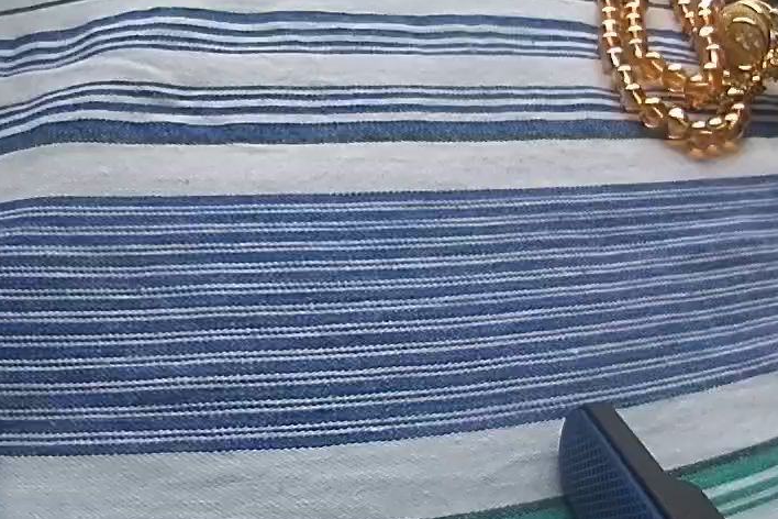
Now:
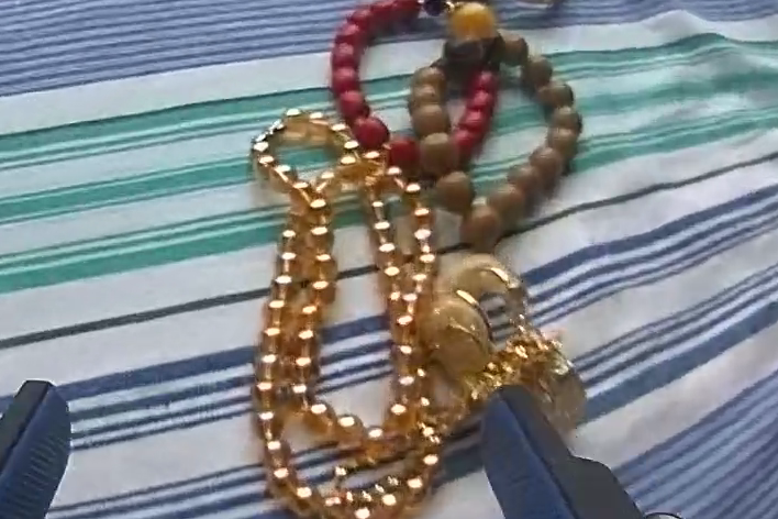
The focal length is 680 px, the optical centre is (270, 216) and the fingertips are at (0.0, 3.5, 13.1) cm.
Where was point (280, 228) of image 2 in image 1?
out of view
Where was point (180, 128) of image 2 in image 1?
out of view
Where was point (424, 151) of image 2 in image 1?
out of view
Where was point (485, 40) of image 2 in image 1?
out of view
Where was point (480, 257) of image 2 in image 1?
[748, 0]
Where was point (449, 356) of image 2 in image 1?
[739, 48]
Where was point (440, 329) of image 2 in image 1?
[730, 26]
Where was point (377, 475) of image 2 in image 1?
[700, 116]
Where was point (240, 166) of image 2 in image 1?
out of view
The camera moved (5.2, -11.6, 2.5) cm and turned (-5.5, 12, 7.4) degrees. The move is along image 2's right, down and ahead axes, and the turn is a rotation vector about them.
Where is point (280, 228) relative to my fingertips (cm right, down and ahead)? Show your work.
In image 1: out of view, so can't triangulate
Depth ≈ 18.0 cm
Right of the camera = (x - centre x) * depth / focal length = (280 - 270) * 18.0 / 680 = 0.3 cm
Down from the camera = (y - centre y) * depth / focal length = (228 - 216) * 18.0 / 680 = 0.3 cm
From the fingertips = (right, down, depth) - fingertips = (0.3, 0.3, 18.0) - (0.0, 3.5, 13.1) = (0.3, -3.2, 4.9) cm
Between the fingers? no
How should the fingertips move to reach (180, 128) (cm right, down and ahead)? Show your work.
In image 1: out of view, so can't triangulate
Depth ≈ 19.4 cm
Right of the camera = (x - centre x) * depth / focal length = (180 - 270) * 19.4 / 680 = -2.6 cm
Down from the camera = (y - centre y) * depth / focal length = (128 - 216) * 19.4 / 680 = -2.5 cm
From the fingertips = (right, down, depth) - fingertips = (-2.6, -2.5, 19.4) - (0.0, 3.5, 13.1) = (-2.6, -6.0, 6.3) cm
Between the fingers? no
